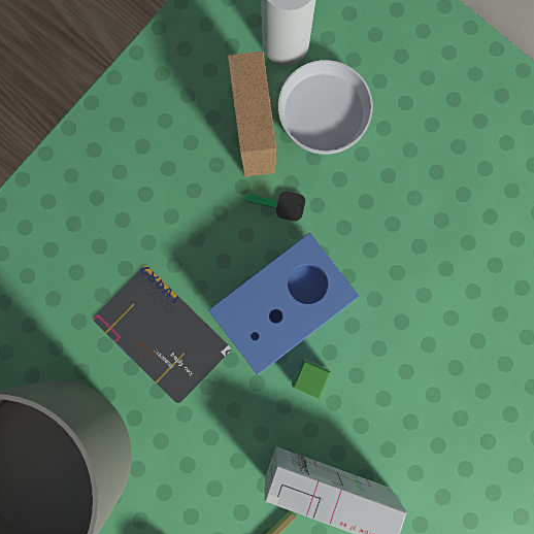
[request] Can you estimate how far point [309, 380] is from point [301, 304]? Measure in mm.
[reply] 52 mm.
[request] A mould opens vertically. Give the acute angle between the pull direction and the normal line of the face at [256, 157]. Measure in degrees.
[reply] 90 degrees.
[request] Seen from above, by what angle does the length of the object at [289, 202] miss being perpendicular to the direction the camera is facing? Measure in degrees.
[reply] 12 degrees.
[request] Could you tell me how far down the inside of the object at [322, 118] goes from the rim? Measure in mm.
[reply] 11 mm.
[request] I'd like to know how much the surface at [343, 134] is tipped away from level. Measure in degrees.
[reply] 0 degrees.
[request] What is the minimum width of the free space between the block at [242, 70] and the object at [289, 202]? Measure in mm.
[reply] 13 mm.
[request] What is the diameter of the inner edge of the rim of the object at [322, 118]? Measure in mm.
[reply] 63 mm.
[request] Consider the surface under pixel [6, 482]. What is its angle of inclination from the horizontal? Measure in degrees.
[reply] 0 degrees.
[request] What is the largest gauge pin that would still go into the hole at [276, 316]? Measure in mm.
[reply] 9 mm.
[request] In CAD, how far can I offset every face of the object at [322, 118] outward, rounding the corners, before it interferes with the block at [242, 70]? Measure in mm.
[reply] 7 mm.
